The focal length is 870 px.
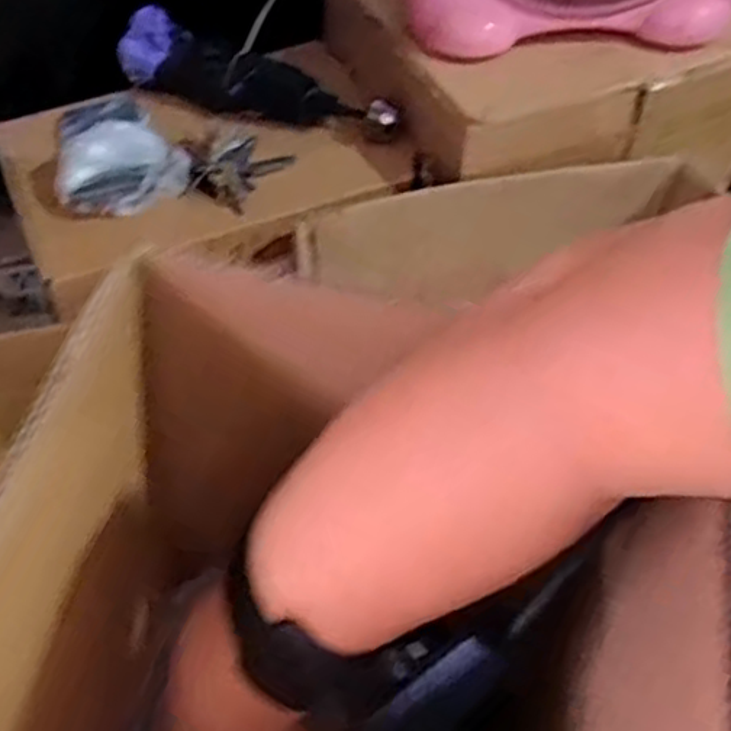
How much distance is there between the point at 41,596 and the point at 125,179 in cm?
53.1

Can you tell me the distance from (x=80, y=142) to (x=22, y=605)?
1.825 feet

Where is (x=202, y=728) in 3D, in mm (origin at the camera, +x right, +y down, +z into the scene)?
(-62, 138, 324)

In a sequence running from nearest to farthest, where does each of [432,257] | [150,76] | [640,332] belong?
[640,332] → [432,257] → [150,76]

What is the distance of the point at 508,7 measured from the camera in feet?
2.55

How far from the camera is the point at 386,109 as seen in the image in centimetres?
80.2

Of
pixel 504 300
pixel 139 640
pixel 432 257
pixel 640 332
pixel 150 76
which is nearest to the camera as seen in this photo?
pixel 640 332

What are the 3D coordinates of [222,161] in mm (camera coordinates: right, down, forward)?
(-132, -187, 790)

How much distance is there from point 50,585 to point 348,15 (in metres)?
0.74

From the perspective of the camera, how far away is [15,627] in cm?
27.4

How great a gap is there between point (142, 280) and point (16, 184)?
0.55 meters

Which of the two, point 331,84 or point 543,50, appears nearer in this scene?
point 543,50

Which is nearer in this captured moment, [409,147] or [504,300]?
[504,300]

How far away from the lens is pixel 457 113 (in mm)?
754

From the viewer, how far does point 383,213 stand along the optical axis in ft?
2.45

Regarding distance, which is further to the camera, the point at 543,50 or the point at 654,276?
the point at 543,50

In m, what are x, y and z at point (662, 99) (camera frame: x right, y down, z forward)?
(0.242, -0.223, 0.784)

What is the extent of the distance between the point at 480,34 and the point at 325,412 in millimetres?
554

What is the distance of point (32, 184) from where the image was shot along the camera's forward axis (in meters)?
0.77

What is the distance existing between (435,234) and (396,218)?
0.04 meters

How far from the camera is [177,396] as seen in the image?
35.8 cm

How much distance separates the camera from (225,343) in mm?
329

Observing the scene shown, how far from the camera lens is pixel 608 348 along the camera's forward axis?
0.22 metres
